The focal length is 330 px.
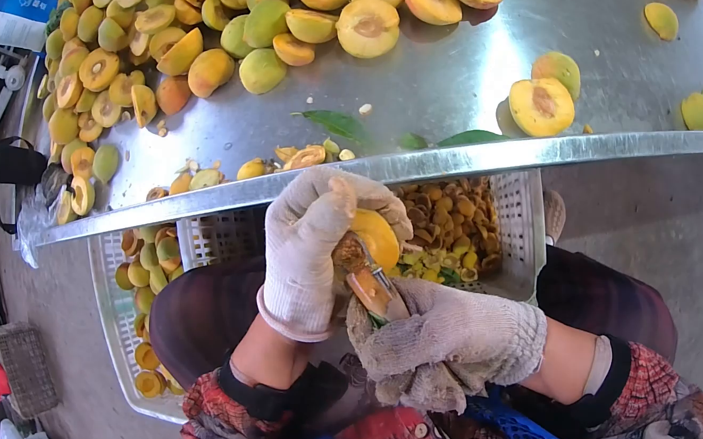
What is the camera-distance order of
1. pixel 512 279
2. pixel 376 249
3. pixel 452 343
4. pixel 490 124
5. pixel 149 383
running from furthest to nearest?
pixel 149 383 > pixel 512 279 > pixel 490 124 > pixel 376 249 > pixel 452 343

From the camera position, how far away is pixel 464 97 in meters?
0.308

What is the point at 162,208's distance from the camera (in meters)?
0.322

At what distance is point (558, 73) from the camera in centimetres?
25.8

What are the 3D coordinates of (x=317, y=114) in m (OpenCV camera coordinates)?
(-0.038, -0.113, 0.339)

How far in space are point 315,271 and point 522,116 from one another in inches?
9.16

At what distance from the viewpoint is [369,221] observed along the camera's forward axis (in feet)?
0.661

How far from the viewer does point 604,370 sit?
16.6cm

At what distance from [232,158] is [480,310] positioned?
30.8 centimetres

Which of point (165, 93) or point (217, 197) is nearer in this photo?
point (217, 197)

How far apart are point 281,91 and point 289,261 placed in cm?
24.1

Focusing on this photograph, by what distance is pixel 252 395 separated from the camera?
8.80 inches

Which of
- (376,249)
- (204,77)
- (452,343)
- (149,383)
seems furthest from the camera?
(149,383)

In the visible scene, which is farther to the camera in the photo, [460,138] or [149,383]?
[149,383]

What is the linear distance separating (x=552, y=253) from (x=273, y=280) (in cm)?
45.8

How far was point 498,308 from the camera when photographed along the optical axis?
19.0 cm

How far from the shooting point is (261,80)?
1.107ft

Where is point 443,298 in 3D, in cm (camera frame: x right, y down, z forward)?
(5.8, 5.1, 19.7)

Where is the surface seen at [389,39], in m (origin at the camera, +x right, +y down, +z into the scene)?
(0.036, -0.188, 0.301)

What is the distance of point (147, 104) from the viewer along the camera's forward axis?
0.364m

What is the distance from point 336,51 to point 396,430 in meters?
0.387

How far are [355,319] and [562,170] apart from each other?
66.3cm
